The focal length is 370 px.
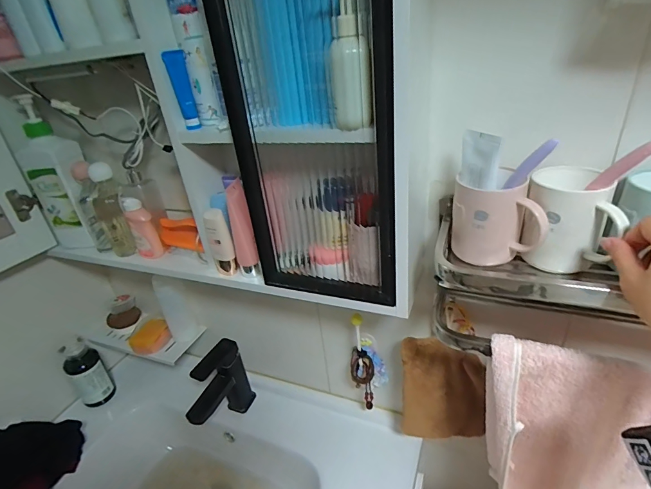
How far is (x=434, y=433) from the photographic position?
655 mm

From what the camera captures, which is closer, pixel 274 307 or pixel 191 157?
pixel 191 157

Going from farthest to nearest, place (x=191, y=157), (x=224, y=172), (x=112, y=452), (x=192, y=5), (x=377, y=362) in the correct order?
(x=112, y=452), (x=377, y=362), (x=224, y=172), (x=191, y=157), (x=192, y=5)

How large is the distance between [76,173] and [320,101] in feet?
1.720

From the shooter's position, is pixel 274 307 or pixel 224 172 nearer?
pixel 224 172

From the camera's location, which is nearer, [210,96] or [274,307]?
[210,96]

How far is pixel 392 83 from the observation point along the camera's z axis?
354 mm

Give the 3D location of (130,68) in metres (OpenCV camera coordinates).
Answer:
(-0.304, -0.275, 0.575)

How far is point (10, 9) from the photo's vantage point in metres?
0.564

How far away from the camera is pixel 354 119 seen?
392 mm

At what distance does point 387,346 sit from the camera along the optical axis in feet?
2.224

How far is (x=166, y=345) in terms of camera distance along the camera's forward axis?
808 millimetres

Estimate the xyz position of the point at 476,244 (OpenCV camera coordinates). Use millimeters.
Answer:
(179, 0, 437)

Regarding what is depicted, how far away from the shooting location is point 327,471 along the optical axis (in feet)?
2.255

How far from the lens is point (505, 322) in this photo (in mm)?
562

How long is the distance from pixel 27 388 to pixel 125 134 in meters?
0.543

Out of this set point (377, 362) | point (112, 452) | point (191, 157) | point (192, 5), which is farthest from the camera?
point (112, 452)

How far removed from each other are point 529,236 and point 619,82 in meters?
0.178

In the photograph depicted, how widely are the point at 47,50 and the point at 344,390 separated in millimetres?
840

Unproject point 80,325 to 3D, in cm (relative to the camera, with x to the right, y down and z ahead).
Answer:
(-53.5, 17.6, 80.3)

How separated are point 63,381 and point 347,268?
27.45 inches

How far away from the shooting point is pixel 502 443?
0.452 meters

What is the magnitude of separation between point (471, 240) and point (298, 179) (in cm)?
28.8
